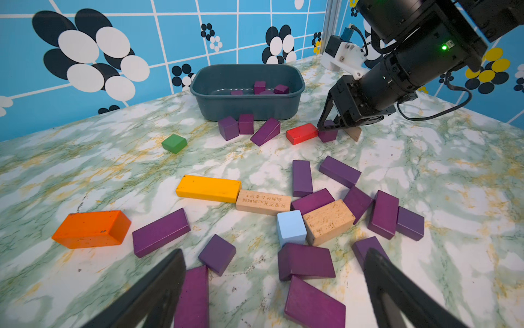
- The light-blue cube near (x=292, y=231) or the yellow bar near (x=204, y=188), farther from camera? Use a full sentence.
- Depth comparison of the light-blue cube near (x=292, y=231) and the yellow bar near (x=204, y=188): the farther is the yellow bar.
- How wide is the long purple bar near (x=170, y=227) where the fingers would close on it? Use a full sentence.
- For the long purple bar near (x=170, y=227), the width is 0.031 m.
- Find the true width of the light-blue cube near (x=292, y=231). Tell me briefly.
- Edge to edge, the light-blue cube near (x=292, y=231) spans 0.033 m.
- The yellow bar near (x=204, y=188) — real length? Use a full sentence.
- The real-world length of the yellow bar near (x=204, y=188) comes to approximately 0.091 m.
- Find the distance between the orange block near (x=93, y=229) and the camera. Use a full sentence.
- The orange block near (x=93, y=229) lies at roughly 0.209 m from the camera.
